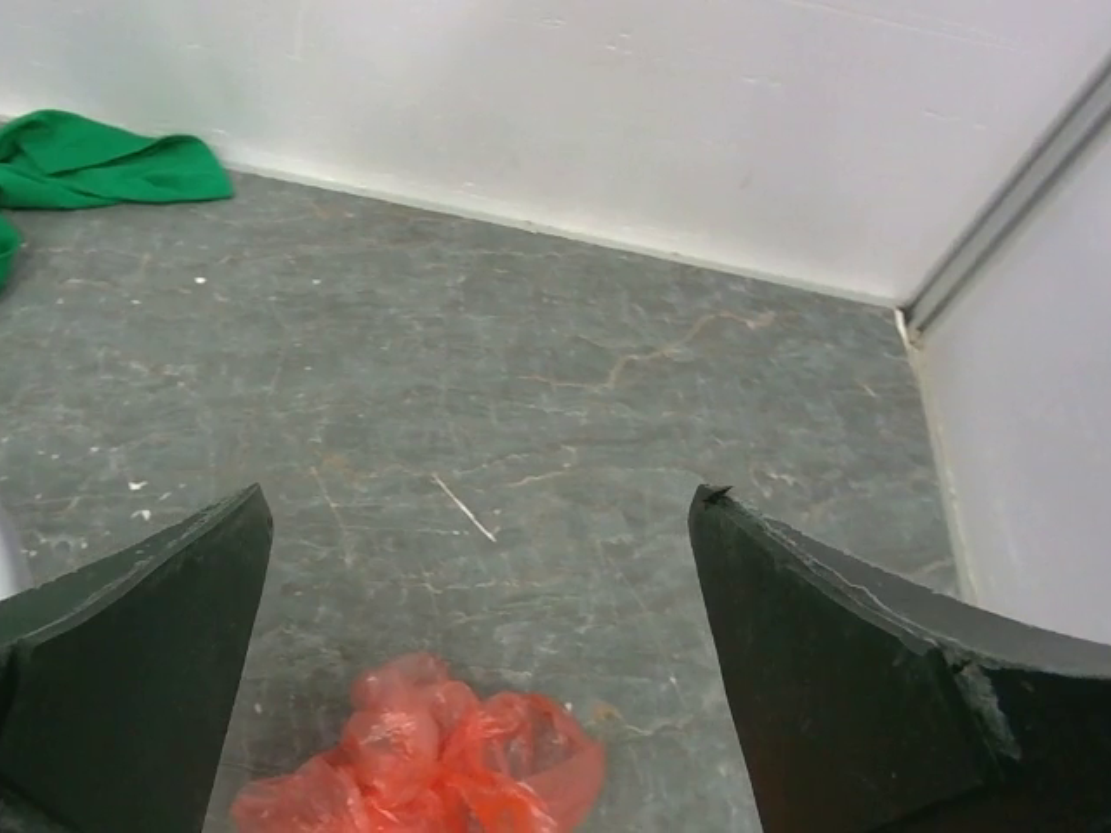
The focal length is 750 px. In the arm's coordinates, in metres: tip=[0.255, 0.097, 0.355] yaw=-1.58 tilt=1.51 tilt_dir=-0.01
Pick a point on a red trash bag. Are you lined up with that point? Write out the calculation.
Red trash bag: at (450, 762)
Spot straight below the gripper: (427, 764)
Offset right in the image ≈ 0.012 m
Offset up in the image ≈ 0.004 m
Image right, in the arm's axes = (cos(yaw), sin(yaw)) = (cos(-1.58), sin(-1.58)) = (-0.009, -1.000)
Image up, in the arm's axes = (-sin(yaw), cos(yaw)) = (1.000, -0.009)
Move = offset right · image right + offset up · image up = 0.012 · (-0.009, -1.000) + 0.004 · (1.000, -0.009) = (0.004, -0.012) m
Target = tip + move = (0.255, 0.097) + (0.004, -0.012) = (0.259, 0.085) m
Distance to move = √(0.004² + (-0.012)²) = 0.013 m
Lined up (within 0.02 m)? 0.013 < 0.02, so yes
